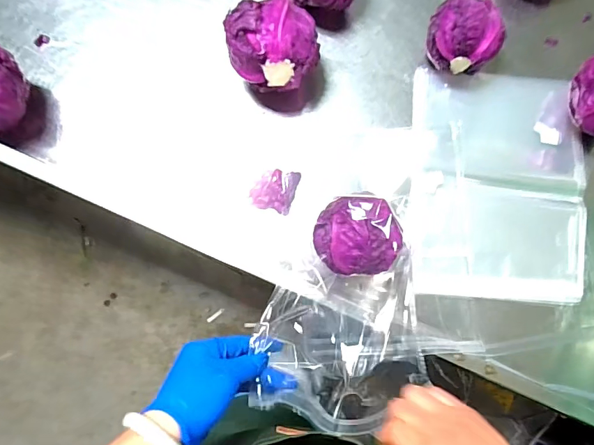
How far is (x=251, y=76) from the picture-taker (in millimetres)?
592

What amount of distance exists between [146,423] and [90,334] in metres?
1.125

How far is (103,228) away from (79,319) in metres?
0.274

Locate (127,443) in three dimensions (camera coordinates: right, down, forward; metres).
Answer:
(-0.126, 0.168, 0.334)

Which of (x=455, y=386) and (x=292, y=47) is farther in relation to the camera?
(x=455, y=386)

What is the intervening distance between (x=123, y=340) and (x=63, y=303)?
250mm

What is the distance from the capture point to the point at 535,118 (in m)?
0.652

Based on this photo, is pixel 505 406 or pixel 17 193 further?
pixel 17 193

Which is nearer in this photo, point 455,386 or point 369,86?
point 369,86

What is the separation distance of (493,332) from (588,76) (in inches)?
14.69

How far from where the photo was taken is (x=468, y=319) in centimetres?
57.7

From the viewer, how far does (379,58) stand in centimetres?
65.6

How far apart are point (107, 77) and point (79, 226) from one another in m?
0.816

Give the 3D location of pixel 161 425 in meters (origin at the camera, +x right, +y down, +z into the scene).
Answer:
(-0.103, 0.158, 0.340)

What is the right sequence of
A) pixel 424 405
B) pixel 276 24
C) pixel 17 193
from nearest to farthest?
pixel 424 405, pixel 276 24, pixel 17 193

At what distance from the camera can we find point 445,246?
615 mm

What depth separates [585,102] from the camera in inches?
22.75

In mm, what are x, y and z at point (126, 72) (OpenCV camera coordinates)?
(-232, -206, 686)

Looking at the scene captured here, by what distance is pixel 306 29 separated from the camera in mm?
582

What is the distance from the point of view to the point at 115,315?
4.497 feet

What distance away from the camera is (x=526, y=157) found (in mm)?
635

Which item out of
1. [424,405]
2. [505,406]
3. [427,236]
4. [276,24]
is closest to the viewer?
[424,405]

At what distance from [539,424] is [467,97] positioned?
1094 mm
